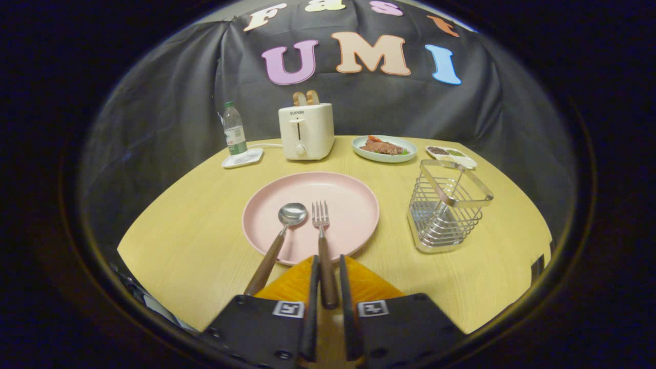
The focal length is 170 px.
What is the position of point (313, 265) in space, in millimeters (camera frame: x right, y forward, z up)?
(-15, 127, -70)

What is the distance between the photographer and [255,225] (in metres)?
0.238

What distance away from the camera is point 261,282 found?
0.114m

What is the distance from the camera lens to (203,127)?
2.252 feet

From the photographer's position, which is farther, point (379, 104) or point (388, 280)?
point (379, 104)

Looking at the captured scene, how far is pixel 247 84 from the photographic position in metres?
0.633

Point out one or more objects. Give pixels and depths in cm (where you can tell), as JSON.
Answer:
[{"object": "fork", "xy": [323, 245], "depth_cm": 18.0}, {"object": "pink plate", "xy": [353, 205], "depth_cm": 27.7}, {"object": "wire cutlery holder", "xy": [448, 207]}]

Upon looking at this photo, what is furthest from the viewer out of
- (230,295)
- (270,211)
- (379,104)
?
(379,104)

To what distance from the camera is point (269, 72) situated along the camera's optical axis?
1.938ft

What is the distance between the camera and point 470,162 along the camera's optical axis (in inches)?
15.40

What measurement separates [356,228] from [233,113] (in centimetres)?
50.8

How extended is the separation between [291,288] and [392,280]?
129 mm

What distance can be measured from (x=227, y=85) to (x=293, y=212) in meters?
0.978

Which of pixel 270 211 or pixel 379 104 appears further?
pixel 379 104

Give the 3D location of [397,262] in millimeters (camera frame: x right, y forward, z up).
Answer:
(83, 182, -102)

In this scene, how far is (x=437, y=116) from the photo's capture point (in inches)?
24.56

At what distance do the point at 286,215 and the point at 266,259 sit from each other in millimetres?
111

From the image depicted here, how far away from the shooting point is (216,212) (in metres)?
0.281
